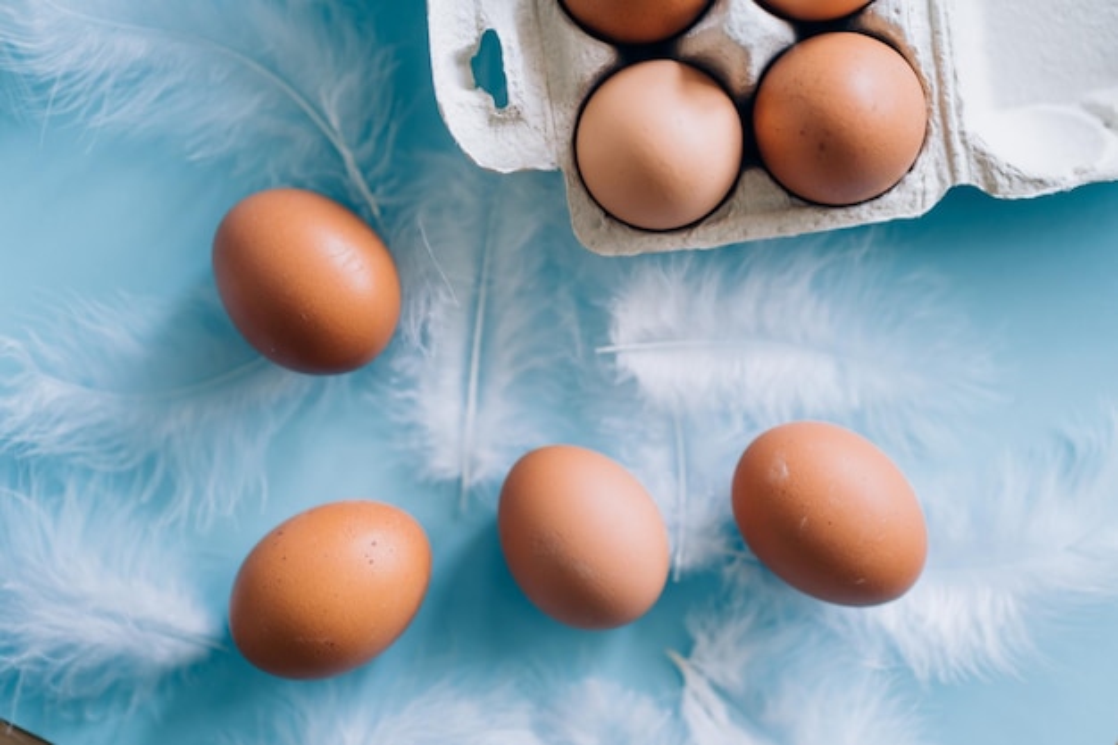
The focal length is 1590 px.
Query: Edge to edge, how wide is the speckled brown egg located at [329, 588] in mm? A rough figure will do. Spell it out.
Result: Forty millimetres.
